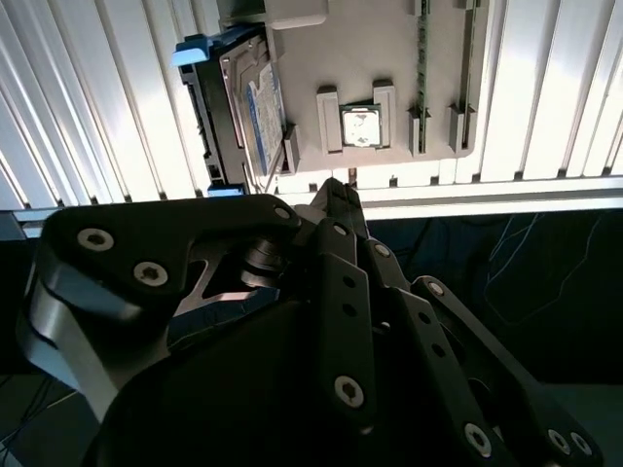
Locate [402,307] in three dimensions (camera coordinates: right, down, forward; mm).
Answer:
(23, 19, 95)

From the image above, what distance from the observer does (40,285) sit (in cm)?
7.2

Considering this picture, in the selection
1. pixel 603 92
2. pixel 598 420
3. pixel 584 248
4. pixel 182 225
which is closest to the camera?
pixel 182 225

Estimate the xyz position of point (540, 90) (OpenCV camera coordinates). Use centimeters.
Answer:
(19.8, -12.1, 32.7)

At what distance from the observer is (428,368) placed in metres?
0.078

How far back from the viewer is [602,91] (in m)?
0.324

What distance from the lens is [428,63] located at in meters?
0.313

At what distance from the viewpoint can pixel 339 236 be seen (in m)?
0.118

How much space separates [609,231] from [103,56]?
1603 mm

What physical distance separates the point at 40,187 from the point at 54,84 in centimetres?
12.0

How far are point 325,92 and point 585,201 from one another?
28.0cm

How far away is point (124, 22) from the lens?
0.317 m

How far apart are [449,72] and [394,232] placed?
108.0cm

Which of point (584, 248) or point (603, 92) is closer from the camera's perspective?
point (603, 92)

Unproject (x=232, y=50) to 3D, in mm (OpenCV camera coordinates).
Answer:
(-41, -95, 200)

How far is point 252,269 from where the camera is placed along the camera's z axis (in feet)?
0.374

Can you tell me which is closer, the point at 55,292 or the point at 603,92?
the point at 55,292

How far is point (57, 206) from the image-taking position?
16.54 inches

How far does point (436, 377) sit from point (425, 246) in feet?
4.529

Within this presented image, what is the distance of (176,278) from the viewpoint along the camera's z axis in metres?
0.075

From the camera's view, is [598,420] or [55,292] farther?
[598,420]

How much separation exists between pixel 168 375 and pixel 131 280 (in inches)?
0.73

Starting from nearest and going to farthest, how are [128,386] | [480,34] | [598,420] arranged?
[128,386]
[480,34]
[598,420]
